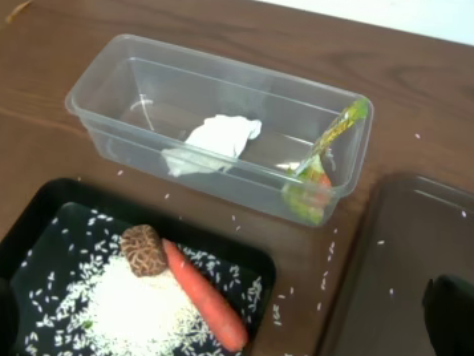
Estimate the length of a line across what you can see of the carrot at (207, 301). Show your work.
Physical span ≈ 13.0 cm
Opposite edges: (163, 242), (242, 347)
Span in pixels = √((242 - 163)² + (347 - 242)²) = 131 px
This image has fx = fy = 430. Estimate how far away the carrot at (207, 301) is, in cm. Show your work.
Distance from the camera = focal length × physical span / span in pixels = 430 × 13.0 / 131 = 42.7 cm
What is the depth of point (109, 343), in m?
0.41
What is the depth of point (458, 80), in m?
0.61
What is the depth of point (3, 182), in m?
0.52
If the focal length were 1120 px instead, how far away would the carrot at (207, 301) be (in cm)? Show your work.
Distance from the camera = focal length × physical span / span in pixels = 1120 × 13.0 / 131 = 111.1 cm
